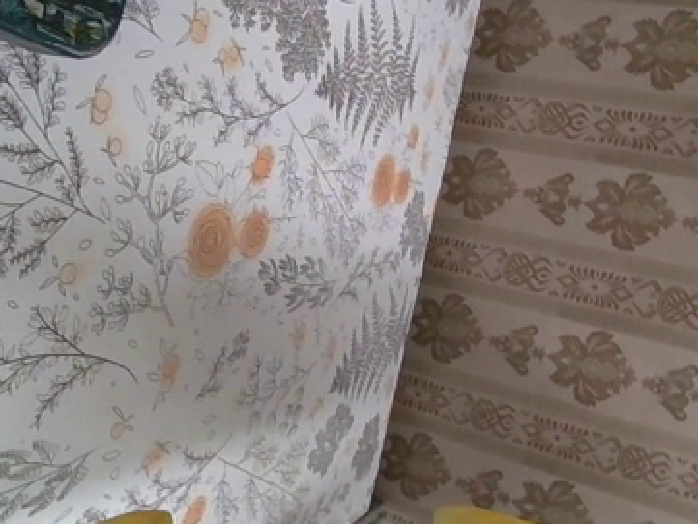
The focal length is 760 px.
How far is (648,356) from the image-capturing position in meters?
0.667

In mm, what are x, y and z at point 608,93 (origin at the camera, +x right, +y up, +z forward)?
(228, 149, 682)

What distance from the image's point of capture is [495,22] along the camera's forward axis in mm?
721

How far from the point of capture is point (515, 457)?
2.330 feet

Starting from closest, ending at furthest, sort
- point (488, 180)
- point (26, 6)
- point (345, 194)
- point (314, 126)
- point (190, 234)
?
point (26, 6)
point (190, 234)
point (314, 126)
point (345, 194)
point (488, 180)

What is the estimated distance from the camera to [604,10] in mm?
685

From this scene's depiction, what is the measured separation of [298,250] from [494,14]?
379 mm

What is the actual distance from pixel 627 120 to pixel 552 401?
257 millimetres

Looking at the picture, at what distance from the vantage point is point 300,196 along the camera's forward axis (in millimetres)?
455

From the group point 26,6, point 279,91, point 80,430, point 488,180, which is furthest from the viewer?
point 488,180

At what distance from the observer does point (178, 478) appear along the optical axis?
15.80 inches

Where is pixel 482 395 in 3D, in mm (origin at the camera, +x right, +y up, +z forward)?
(125, -126, 722)

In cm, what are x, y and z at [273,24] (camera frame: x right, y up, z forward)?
(-3.9, 12.2, 38.7)

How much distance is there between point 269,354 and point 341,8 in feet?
0.698

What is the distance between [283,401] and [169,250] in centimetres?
18.0

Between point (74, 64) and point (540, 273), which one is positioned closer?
point (74, 64)

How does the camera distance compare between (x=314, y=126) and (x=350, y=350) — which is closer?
(x=314, y=126)

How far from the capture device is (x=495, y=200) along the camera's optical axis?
719mm

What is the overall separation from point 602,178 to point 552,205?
4.8 cm

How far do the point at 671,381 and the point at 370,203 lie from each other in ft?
1.031

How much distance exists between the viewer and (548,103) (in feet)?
2.305

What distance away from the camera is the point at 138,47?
0.986 ft

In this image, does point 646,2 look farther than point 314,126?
Yes
